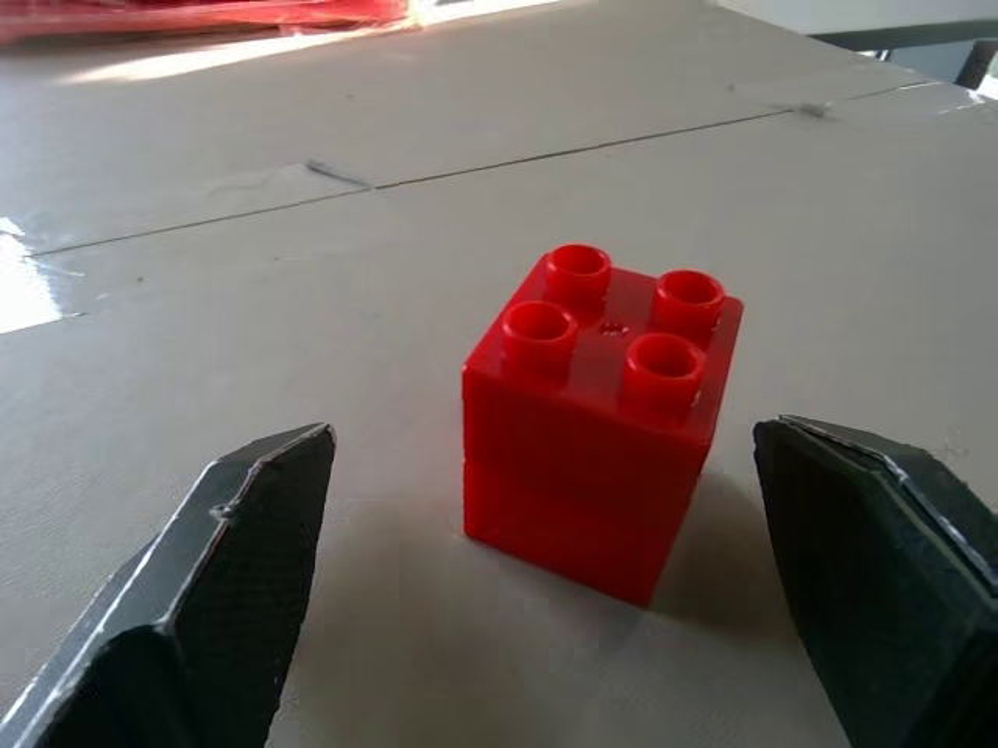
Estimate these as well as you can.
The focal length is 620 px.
Figure out the length of the red cube.
(A) 0.028 metres
(B) 0.050 metres
B
How far away does the red cube sit from the point where this was shot?
(A) 0.115 metres
(B) 0.168 metres
(C) 0.079 metres
C
What would you say the width of the red cube is?
(A) 0.059 metres
(B) 0.104 metres
(C) 0.033 metres
(D) 0.019 metres
C
